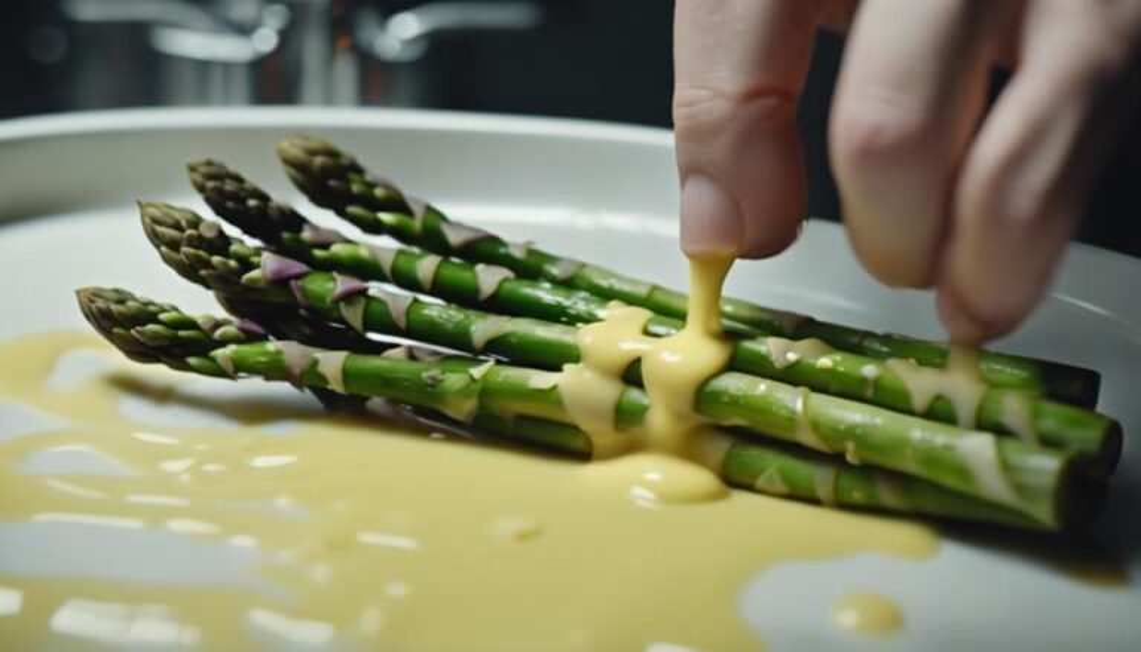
Q1. For this image, determine the depth of the asparagus spear at column 545, row 415. [cm]
A1. Around 30.2 centimeters.

Q2. For this image, determine the depth of the sauce drip at column 866, row 614. [cm]
A2. Around 26.8 centimeters.

Q3. For this image, determine the depth of point column 379, row 398. [cm]
A3. Around 31.4 centimeters.

